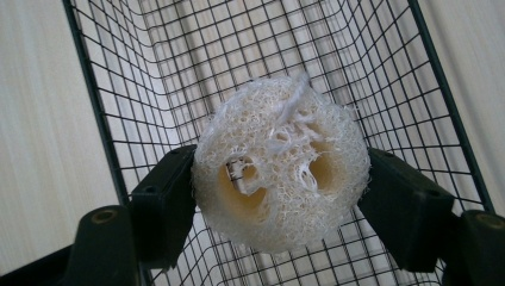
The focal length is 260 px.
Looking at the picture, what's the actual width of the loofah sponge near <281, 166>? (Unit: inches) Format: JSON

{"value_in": 1.9}

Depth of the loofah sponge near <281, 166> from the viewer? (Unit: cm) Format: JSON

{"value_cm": 7.3}

